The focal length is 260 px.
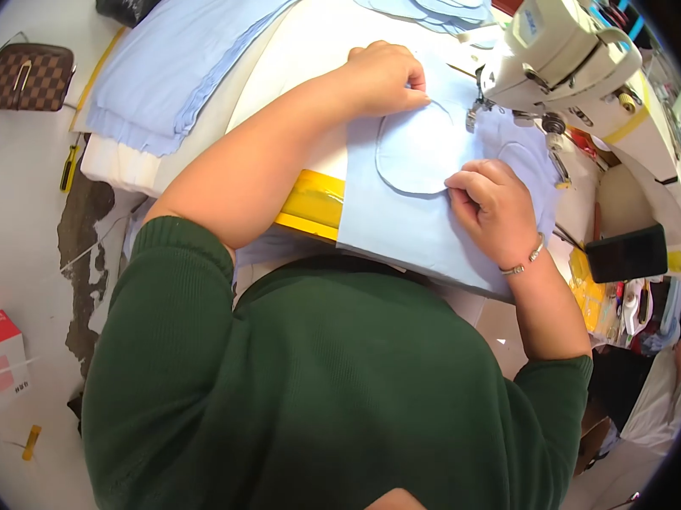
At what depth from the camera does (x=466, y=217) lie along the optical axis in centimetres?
24.7

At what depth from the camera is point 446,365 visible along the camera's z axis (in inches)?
7.53

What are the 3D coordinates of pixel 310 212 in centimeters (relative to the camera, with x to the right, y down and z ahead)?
(-3.1, -4.5, 27.2)

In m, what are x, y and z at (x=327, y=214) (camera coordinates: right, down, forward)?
(-0.014, -0.043, 0.272)

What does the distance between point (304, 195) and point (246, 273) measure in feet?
0.74

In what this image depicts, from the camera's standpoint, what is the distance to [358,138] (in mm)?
269

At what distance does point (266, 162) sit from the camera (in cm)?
20.0

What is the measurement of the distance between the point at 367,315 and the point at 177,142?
0.30 meters

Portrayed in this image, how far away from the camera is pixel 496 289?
0.28 m

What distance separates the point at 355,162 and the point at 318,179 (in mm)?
44

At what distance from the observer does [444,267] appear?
279 mm

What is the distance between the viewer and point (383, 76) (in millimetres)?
190

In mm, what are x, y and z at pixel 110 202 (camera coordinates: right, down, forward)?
(-587, -137, 466)

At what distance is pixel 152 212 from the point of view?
7.30 inches

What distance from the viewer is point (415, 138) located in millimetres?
269
